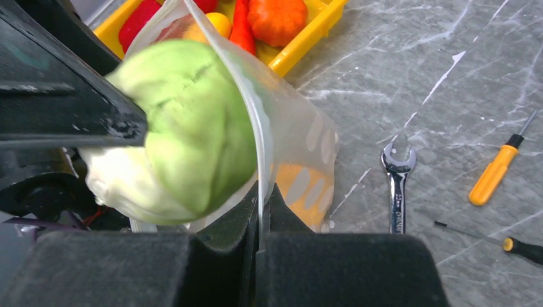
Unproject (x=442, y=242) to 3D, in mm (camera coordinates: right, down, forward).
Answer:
(196, 107, 324)

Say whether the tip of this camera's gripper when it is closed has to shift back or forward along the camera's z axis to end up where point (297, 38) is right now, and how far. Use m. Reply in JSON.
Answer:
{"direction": "forward", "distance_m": 0.196}

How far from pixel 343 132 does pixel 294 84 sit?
9.8 cm

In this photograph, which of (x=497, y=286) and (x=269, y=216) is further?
(x=497, y=286)

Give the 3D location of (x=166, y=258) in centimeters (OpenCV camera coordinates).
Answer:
(-1.3, 1.2, 3.1)

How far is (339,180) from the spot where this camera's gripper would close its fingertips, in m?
0.226

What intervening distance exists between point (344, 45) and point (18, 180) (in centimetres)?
41.3

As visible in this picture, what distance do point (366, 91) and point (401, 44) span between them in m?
0.089

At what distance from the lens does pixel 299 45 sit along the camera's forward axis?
34.6 centimetres

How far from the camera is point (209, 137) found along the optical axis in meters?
0.122

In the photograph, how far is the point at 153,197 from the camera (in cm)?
11.7

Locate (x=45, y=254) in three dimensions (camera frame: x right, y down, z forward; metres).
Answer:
(-0.027, 0.012, 0.032)

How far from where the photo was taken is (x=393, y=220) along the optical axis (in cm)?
33.4

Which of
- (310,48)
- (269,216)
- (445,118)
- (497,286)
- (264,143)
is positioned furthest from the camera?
(310,48)

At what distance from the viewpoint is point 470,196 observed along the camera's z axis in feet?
1.063

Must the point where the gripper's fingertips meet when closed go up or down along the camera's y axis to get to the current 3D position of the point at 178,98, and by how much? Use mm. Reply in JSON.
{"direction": "up", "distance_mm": 42}

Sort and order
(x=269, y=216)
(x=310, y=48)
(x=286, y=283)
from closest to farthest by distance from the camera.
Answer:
(x=286, y=283), (x=269, y=216), (x=310, y=48)

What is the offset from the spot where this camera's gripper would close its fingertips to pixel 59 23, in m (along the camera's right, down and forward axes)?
(-0.113, -0.089, 0.000)

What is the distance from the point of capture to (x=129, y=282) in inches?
1.17

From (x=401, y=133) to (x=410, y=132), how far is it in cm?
1.2

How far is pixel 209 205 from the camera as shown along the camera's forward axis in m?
0.129

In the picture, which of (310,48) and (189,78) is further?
(310,48)

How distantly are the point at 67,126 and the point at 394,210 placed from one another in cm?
33.0

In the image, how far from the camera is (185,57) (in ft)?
0.418

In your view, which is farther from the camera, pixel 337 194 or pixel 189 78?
pixel 337 194

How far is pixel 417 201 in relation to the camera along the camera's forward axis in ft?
1.113

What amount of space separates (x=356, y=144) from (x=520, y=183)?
0.197 meters
